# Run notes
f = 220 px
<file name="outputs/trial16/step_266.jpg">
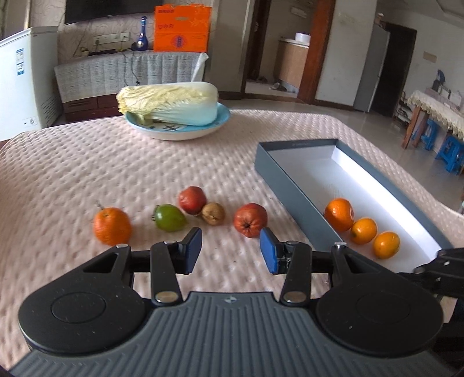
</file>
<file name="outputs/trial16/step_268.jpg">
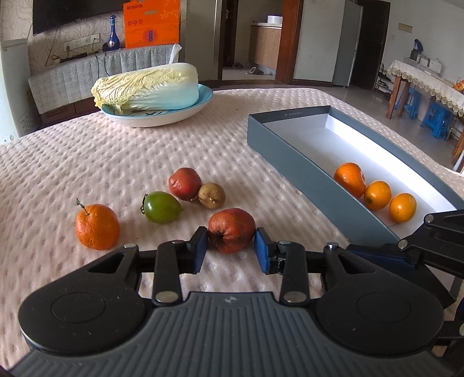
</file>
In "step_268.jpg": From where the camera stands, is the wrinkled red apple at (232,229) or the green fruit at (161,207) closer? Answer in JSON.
{"answer": "wrinkled red apple"}
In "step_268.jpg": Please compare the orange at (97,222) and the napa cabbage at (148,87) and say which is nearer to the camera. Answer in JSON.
{"answer": "orange"}
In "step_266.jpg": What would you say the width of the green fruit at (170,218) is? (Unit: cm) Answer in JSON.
{"answer_cm": 3.4}
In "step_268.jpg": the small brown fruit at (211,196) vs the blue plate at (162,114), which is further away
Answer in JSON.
{"answer": "blue plate"}
